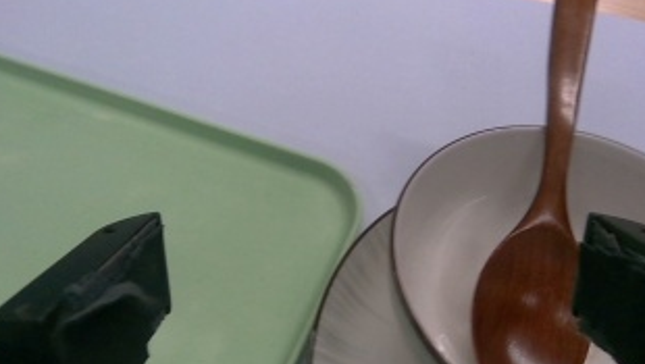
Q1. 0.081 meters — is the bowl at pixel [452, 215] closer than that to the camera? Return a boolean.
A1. False

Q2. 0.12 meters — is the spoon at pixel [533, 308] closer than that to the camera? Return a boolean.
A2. False

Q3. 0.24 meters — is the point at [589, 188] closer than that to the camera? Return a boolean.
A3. True

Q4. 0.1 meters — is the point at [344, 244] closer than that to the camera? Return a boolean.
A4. False

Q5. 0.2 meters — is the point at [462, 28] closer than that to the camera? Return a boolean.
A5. False

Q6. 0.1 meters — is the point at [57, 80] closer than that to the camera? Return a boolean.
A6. False

